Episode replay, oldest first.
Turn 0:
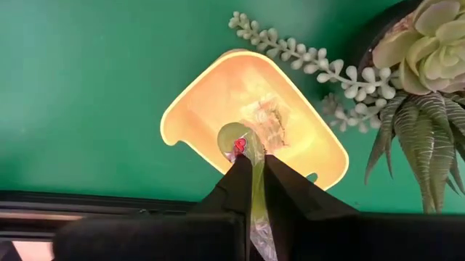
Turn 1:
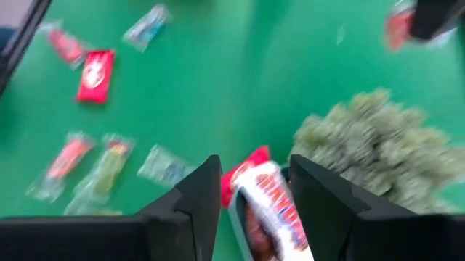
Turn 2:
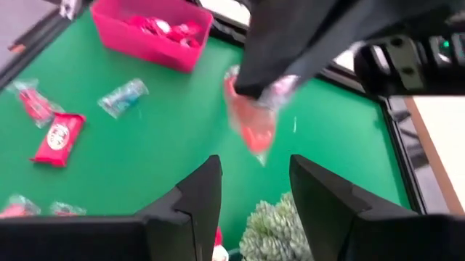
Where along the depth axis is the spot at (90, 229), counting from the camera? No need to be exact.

3 cm

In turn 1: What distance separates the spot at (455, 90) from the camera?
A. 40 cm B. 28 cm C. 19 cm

A

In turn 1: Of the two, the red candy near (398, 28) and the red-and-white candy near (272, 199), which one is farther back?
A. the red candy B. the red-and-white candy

B

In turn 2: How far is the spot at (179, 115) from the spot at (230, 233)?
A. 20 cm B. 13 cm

A

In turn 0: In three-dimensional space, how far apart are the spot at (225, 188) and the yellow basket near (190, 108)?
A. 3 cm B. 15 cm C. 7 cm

B

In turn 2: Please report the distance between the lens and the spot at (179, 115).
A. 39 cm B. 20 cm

A

